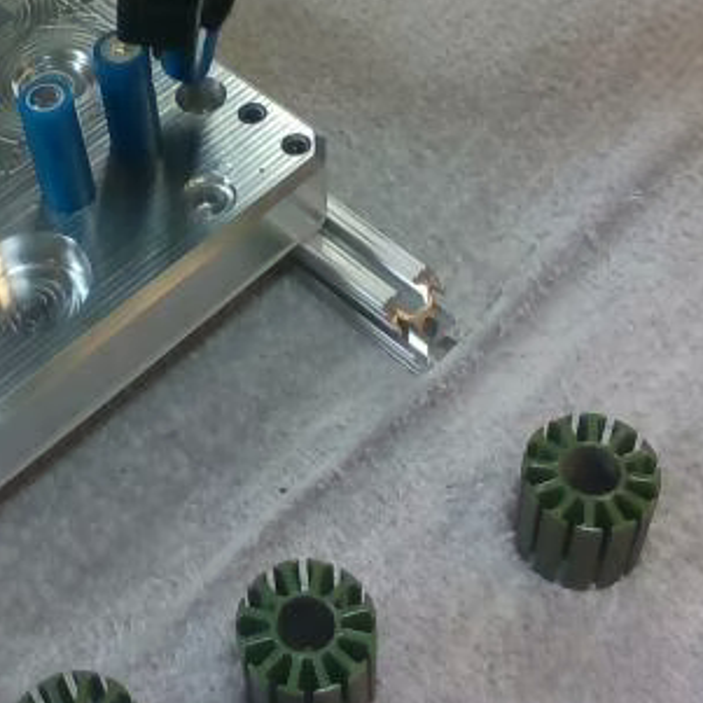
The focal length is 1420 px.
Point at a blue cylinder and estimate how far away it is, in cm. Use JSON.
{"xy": [47, 101], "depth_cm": 45.0}
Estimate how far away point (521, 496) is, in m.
0.425
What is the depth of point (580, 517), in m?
0.415
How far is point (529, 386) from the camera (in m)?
0.480
